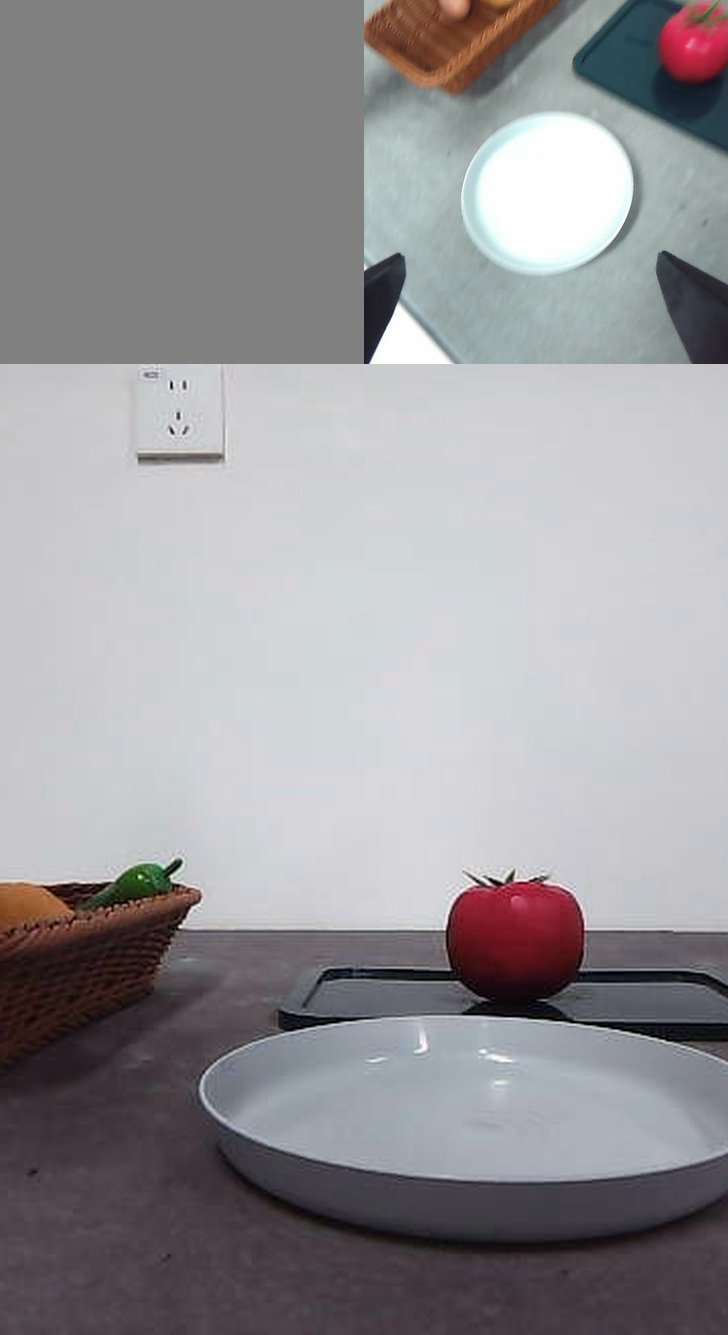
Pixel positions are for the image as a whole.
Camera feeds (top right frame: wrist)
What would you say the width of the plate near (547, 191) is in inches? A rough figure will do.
7
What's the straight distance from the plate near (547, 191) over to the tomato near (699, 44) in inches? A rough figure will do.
8
